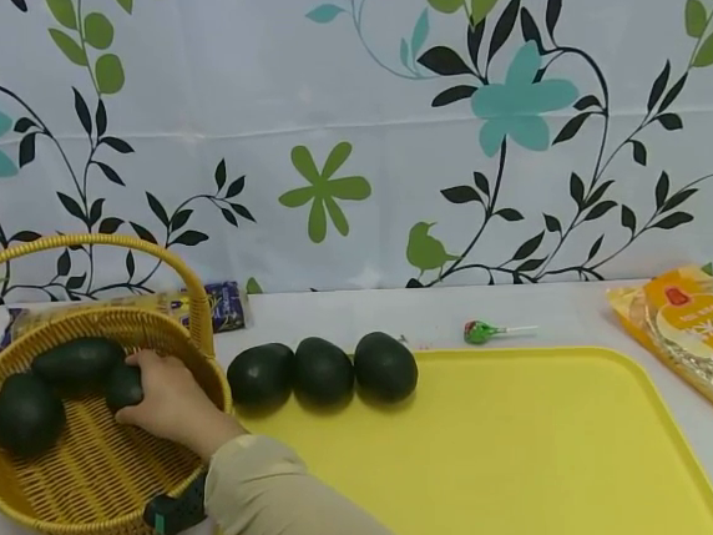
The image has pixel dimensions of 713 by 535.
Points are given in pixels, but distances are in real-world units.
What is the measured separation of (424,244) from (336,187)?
142 millimetres

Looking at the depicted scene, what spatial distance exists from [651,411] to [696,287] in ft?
0.683

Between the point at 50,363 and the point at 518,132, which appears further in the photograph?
the point at 518,132

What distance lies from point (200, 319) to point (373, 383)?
0.623 ft

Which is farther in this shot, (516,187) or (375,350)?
(516,187)

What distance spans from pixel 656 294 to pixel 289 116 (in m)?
0.467

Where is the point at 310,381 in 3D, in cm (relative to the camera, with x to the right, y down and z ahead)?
(-4.8, 13.0, 61.0)

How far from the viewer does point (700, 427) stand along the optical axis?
2.012 feet

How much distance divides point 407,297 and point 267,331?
18.6cm

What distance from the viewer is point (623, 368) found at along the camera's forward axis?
0.663 meters

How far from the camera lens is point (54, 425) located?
1.861 feet

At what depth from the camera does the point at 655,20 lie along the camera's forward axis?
1.901ft

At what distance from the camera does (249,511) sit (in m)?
0.402

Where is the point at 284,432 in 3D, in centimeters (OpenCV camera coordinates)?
(-7.3, 18.4, 59.5)

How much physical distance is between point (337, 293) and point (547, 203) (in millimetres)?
280

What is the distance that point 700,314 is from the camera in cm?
69.3

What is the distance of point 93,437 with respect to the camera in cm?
58.9

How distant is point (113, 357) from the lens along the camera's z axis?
0.612 metres

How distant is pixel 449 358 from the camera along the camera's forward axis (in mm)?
667

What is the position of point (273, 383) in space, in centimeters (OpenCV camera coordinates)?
(-8.5, 13.1, 60.5)
